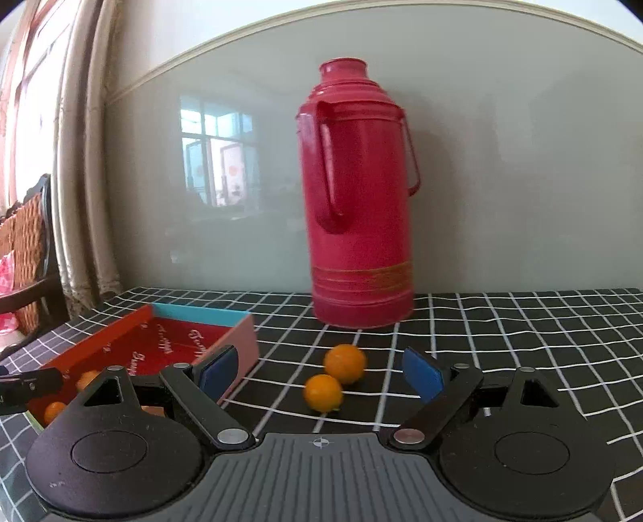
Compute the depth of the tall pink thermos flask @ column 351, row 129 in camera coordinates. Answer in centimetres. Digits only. 31.3
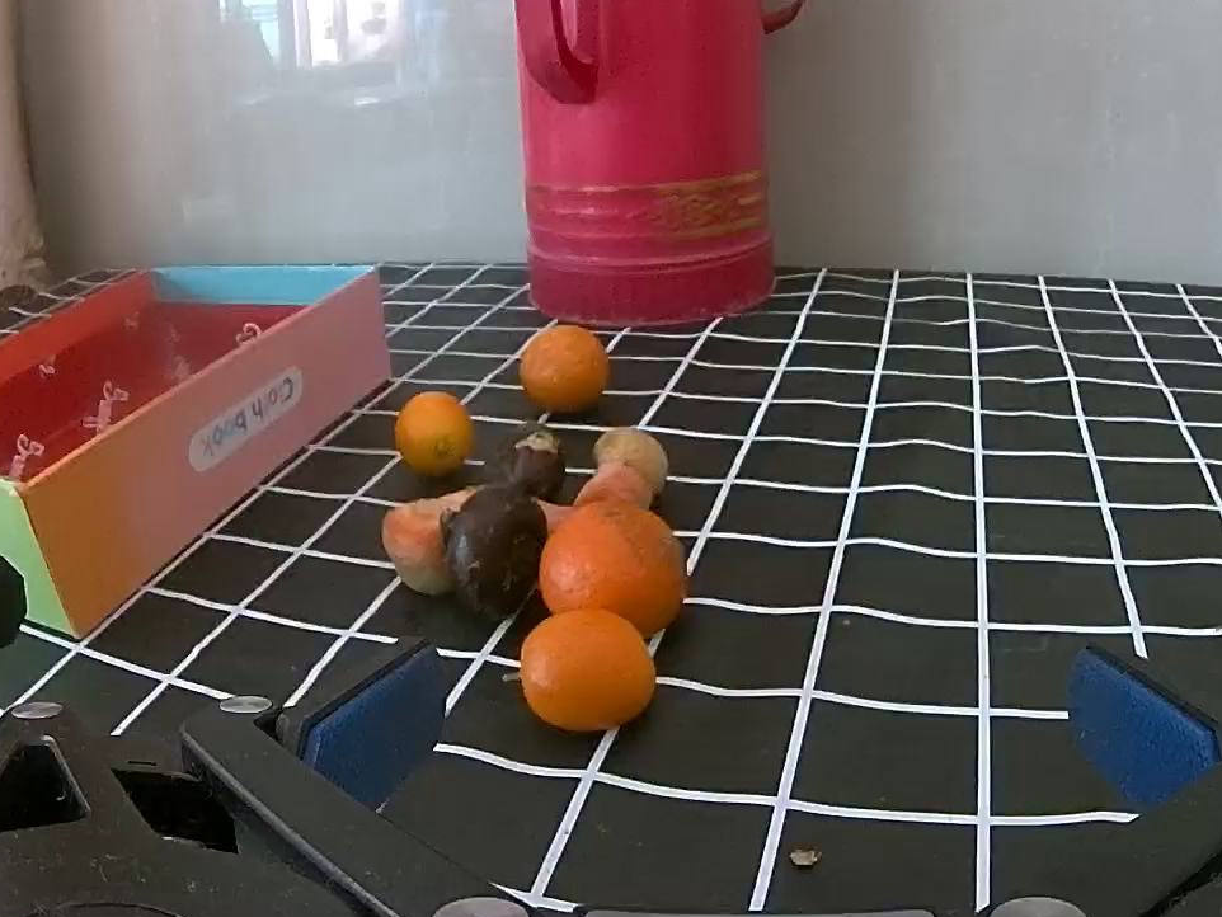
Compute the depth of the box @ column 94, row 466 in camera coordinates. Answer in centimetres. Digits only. 25.7
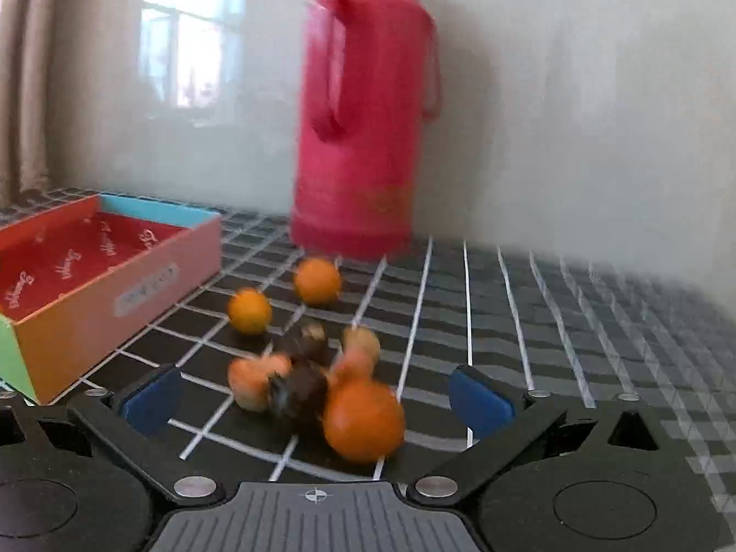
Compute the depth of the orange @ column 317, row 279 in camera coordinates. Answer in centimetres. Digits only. 33.5
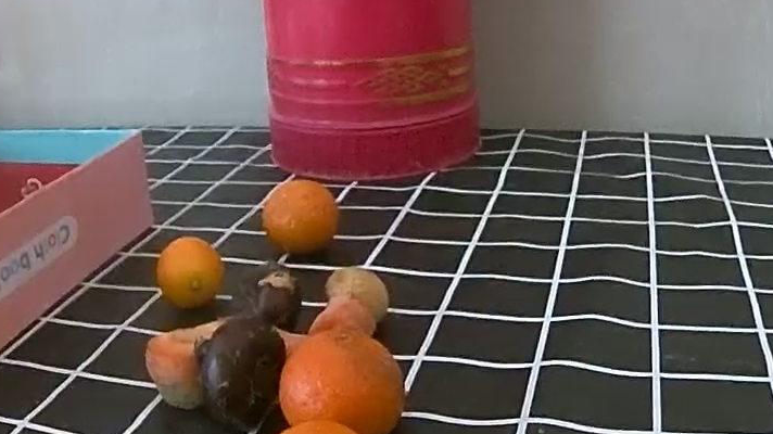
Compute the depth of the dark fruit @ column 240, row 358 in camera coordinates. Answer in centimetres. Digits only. 26.4
